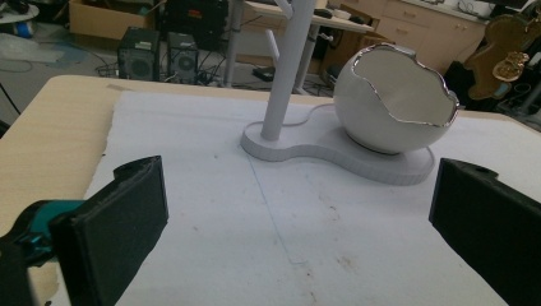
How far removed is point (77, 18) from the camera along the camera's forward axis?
6.515 ft

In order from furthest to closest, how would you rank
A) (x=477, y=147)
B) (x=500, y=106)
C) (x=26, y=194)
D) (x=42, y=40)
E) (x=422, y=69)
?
(x=500, y=106) > (x=42, y=40) > (x=477, y=147) > (x=422, y=69) > (x=26, y=194)

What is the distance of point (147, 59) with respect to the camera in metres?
1.32

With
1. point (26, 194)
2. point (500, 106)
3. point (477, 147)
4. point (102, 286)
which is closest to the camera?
point (102, 286)

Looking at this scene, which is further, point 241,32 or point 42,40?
point 42,40

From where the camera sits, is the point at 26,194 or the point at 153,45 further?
the point at 153,45

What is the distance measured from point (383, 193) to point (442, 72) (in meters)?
3.46

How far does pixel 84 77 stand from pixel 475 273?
505 millimetres

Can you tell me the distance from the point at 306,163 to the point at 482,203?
229 millimetres

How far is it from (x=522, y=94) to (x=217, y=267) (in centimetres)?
401.0

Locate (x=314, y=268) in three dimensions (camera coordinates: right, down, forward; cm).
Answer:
(3.1, 8.2, 19.7)

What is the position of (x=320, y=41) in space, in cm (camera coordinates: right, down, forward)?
(46.1, -102.4, 253.3)

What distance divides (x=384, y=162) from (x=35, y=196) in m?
0.33

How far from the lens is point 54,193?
222 mm

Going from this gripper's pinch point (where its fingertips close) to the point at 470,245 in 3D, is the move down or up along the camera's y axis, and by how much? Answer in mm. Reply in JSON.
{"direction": "down", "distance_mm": 19}

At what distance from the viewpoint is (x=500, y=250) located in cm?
6.8

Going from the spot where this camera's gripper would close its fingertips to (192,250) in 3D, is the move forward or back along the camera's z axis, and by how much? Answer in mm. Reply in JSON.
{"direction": "forward", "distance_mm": 74}

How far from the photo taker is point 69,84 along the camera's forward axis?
14.35 inches

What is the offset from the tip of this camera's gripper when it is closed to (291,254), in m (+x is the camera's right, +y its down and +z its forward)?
(0.006, 0.067, 0.089)

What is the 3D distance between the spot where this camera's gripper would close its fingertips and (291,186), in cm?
15.4

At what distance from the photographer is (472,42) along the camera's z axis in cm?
294.9

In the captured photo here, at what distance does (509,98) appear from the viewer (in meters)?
3.01

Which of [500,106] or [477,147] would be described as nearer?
[477,147]

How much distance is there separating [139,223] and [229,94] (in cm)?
38.8

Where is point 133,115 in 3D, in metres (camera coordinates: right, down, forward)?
(-0.151, -0.041, 0.304)

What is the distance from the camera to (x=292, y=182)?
270 millimetres

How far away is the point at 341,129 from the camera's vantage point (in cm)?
35.5
